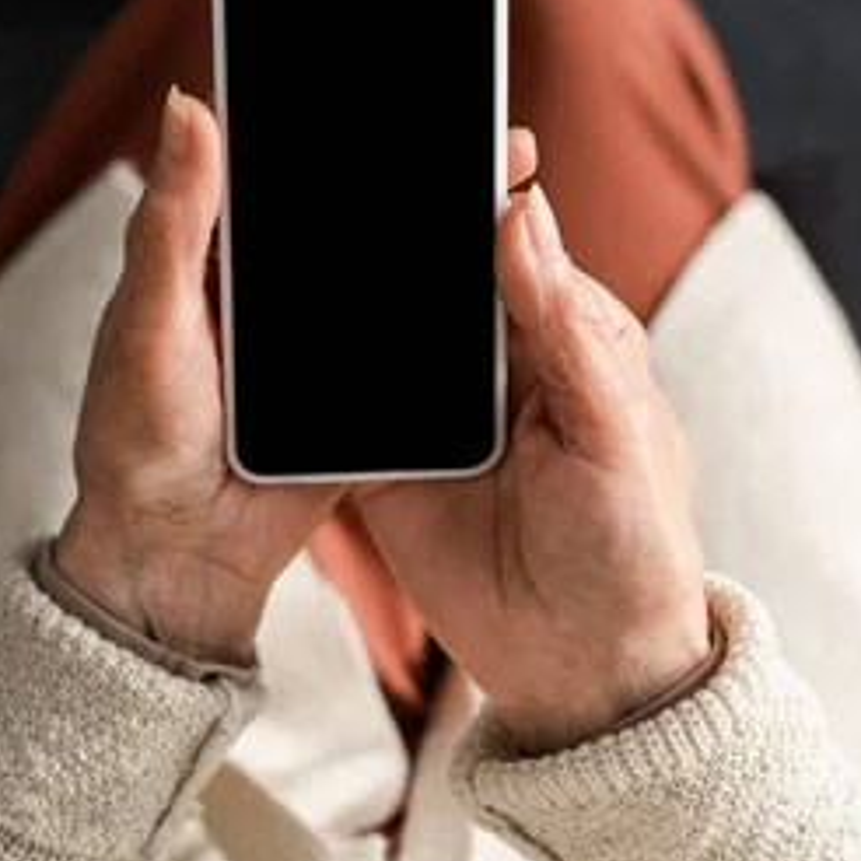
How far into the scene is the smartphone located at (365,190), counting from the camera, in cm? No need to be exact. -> Approximately 94 centimeters.
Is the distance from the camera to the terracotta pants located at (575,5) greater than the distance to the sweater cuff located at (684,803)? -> yes
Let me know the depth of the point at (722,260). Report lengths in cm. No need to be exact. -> I'd say 119 centimeters.
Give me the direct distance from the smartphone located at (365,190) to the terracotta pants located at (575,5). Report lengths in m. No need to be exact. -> About 0.29 meters.
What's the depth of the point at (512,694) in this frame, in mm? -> 969 millimeters, roughly.
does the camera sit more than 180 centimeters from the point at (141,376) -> no
